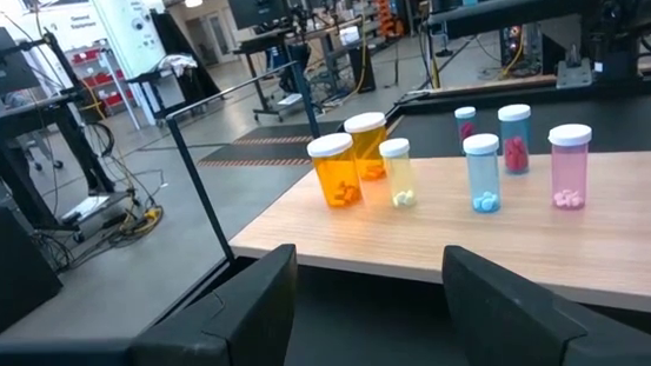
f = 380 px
> Determine the additional camera distance of the surface at <336, 92> over the surface at <361, 321>. Give it in centimetres. Number only.
301
> Determine the additional camera distance of the surface at <429, 321> over the surface at <551, 278>. Give it in centimetres. Number only.
4
> Determine the additional camera distance of the surface at <140, 145> over the surface at <201, 246>. Give it in centimetres. Number only.
178
> Is the surface at <160, 92> less than 680 cm away from where the picture was taken? Return a boolean.
True
> Please determine how far apart the surface at <140, 145> and the surface at <201, 246> are. Give it in centimetres. Number only.
221
